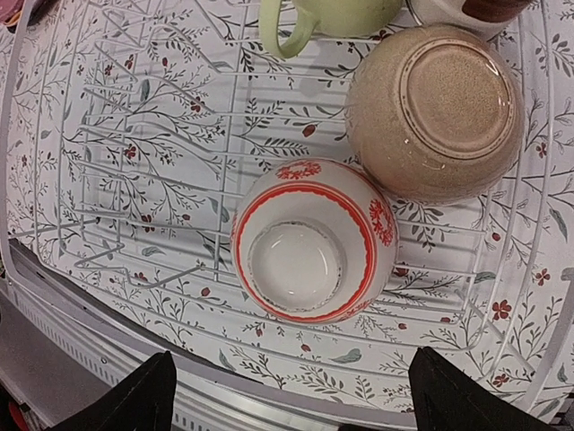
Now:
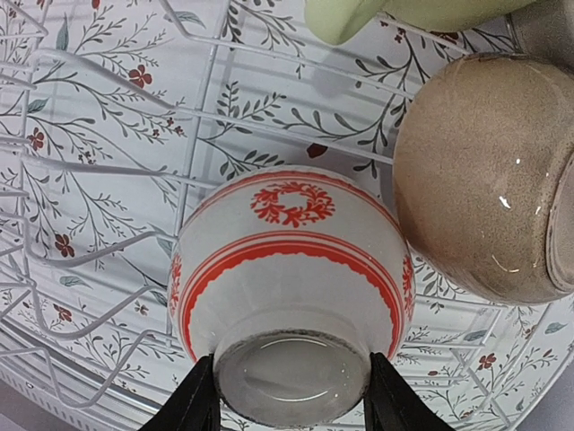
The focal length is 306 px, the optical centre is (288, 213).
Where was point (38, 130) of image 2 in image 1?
[131, 145]
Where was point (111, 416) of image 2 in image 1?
hidden
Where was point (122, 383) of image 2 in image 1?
[183, 342]
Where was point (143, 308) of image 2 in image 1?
[202, 265]
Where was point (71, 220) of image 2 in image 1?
[153, 203]
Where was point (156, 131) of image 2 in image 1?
[210, 135]
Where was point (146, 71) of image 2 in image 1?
[201, 100]
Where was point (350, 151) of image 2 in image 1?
[330, 129]
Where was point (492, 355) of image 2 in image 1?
[505, 302]
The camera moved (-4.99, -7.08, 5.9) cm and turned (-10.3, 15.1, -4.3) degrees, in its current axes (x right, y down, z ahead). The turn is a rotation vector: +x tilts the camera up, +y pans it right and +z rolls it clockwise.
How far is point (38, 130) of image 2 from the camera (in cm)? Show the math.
In image 1: (131, 145)
Lens distortion: too large to triangulate
Estimated depth: about 14.6 cm
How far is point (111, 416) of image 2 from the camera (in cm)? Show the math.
In image 1: hidden, so can't triangulate
Estimated depth: about 22.2 cm
